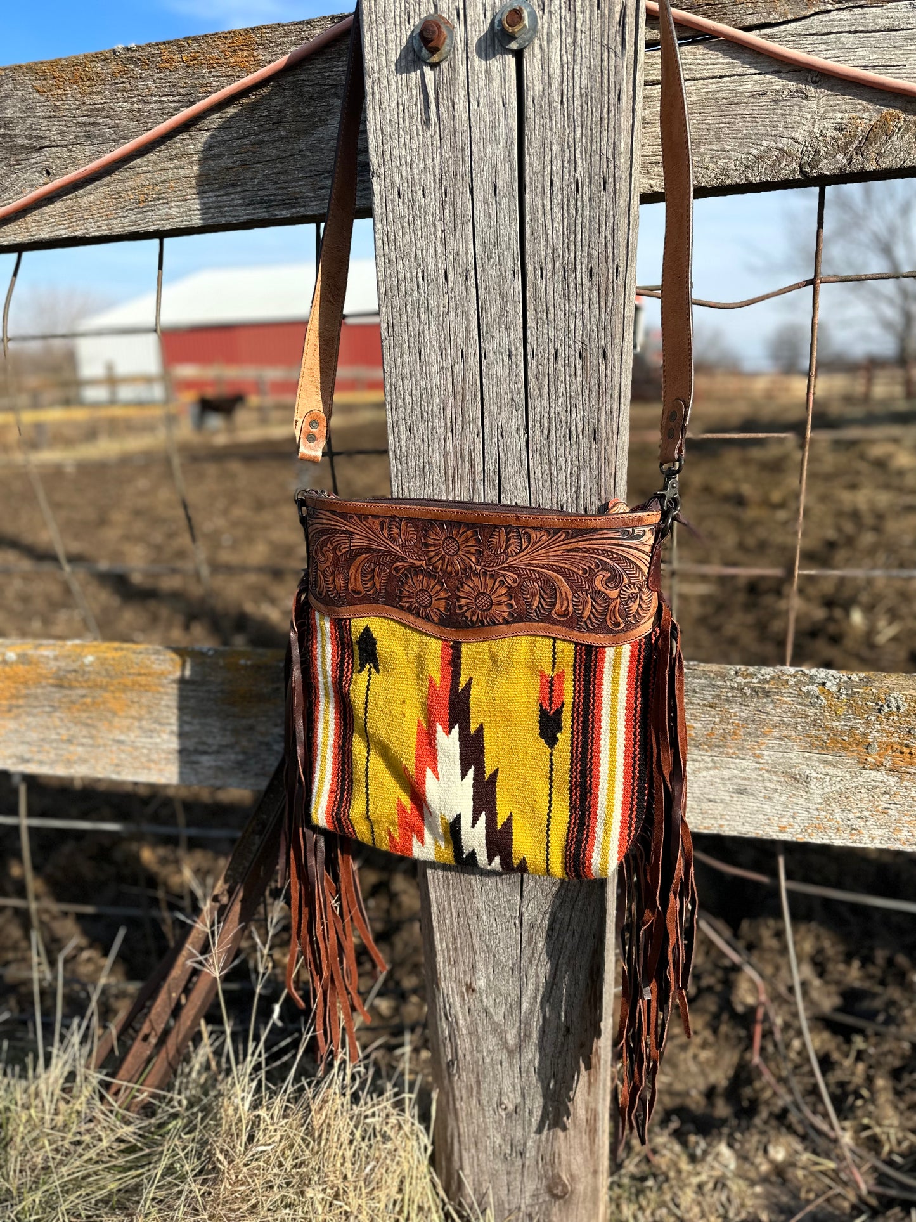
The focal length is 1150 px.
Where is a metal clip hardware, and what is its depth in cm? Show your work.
Pixel: (669, 496)
Endpoints: (664, 538), (678, 458)
Size in pixels = sqrt((678 - 664)**2 + (538 - 458)**2) = 81 px
Real size ~ 5.5 cm
Depth = focal length * real size / size in pixels = 1150 * 5.5 / 81 = 78.1 cm
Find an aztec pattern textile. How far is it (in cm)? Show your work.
Pixel: (477, 744)
Endpoints: (308, 705), (648, 781)
Size in pixels = sqrt((648 - 308)**2 + (781 - 705)**2) = 348 px
Real size ~ 25.3 cm
Depth = focal length * real size / size in pixels = 1150 * 25.3 / 348 = 83.6 cm
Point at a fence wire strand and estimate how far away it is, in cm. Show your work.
Pixel: (807, 425)
Endpoints: (789, 664), (822, 187)
Size in pixels = sqrt((822 - 789)**2 + (664 - 187)**2) = 478 px
Real size ~ 40.8 cm
Depth = focal length * real size / size in pixels = 1150 * 40.8 / 478 = 98.2 cm
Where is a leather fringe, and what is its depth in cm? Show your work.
Pixel: (657, 896)
Endpoints: (643, 1141), (668, 606)
Size in pixels = sqrt((668 - 643)**2 + (1141 - 606)**2) = 536 px
Real size ~ 39.8 cm
Depth = focal length * real size / size in pixels = 1150 * 39.8 / 536 = 85.4 cm
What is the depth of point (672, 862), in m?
0.828
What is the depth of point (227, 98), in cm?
88.0
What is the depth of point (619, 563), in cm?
76.9
